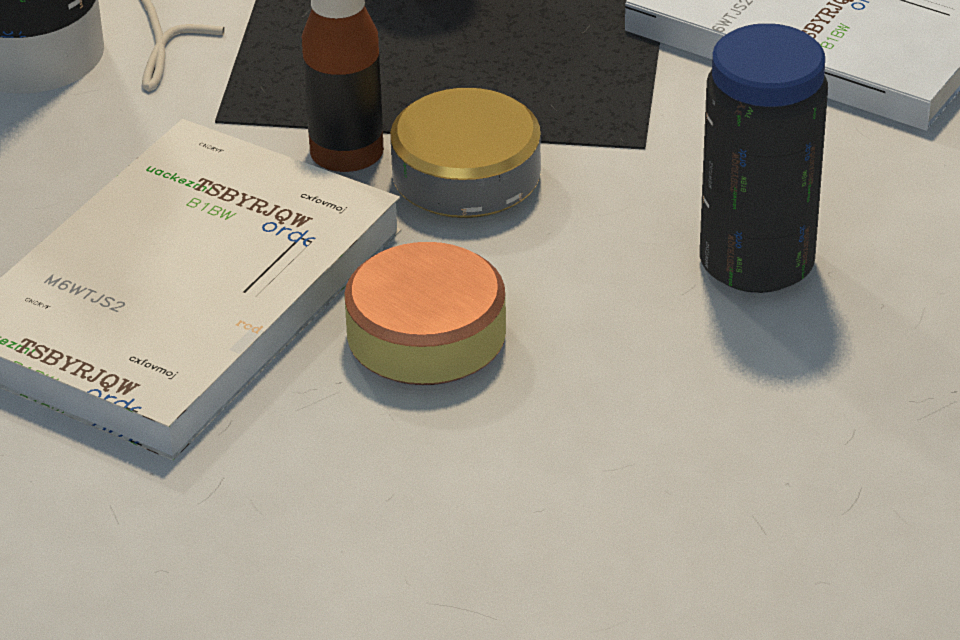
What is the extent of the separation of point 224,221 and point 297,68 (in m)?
0.18

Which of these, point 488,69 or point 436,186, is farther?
point 488,69

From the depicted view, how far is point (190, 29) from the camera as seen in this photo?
5.646 feet

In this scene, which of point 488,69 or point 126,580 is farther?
point 488,69

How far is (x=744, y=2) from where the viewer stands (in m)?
1.70

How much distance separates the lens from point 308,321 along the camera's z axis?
1.51 m

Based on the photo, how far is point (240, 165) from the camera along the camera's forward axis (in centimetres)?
158.0

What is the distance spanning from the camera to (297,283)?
149.9 cm

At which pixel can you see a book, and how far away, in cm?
(182,284), 150.0 cm

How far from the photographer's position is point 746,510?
1.39m

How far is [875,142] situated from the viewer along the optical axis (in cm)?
162.6

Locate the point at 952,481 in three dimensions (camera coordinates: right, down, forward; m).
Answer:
(0.237, 0.081, 1.407)

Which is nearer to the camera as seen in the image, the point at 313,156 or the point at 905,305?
the point at 905,305

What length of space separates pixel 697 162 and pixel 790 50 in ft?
0.56

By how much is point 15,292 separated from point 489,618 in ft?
1.10

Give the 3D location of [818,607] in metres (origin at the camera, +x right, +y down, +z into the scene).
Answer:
(0.162, 0.138, 1.342)

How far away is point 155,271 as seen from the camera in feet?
4.95

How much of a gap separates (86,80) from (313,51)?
0.626ft
